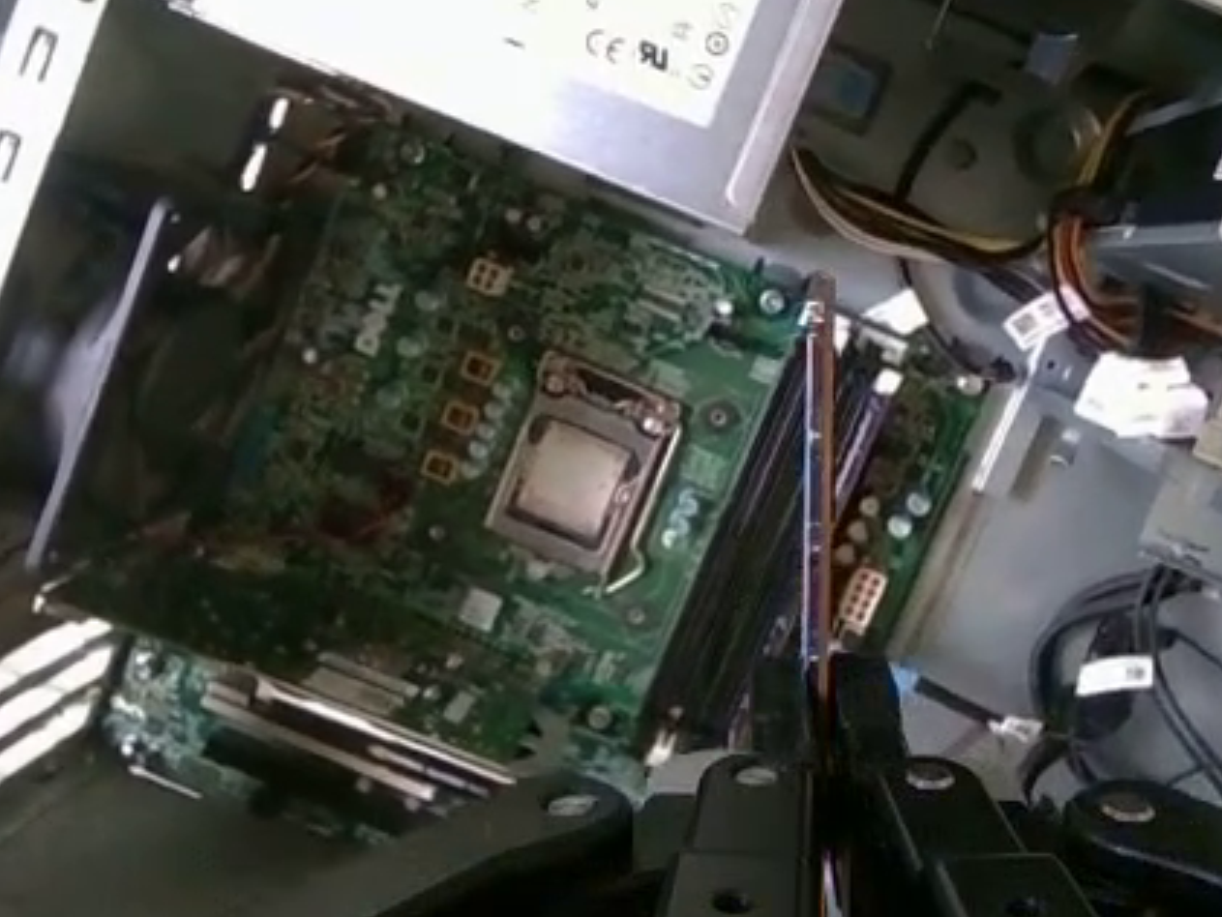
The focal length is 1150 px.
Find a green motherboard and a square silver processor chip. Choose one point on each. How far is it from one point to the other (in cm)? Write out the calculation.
Green motherboard: pixel (497, 430), depth ≈ 39.3 cm
Square silver processor chip: pixel (587, 465), depth ≈ 38.9 cm
Offset across the image ≈ 3.3 cm
Depth offset = 39.3 − 38.9 = 0.4 cm
Straight-line distance = √(offset across the image² + depth offset²) = √(3.3² + 0.4²) = 3.3 cm
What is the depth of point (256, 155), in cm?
33.5
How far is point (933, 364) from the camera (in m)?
0.38
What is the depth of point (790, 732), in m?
0.14
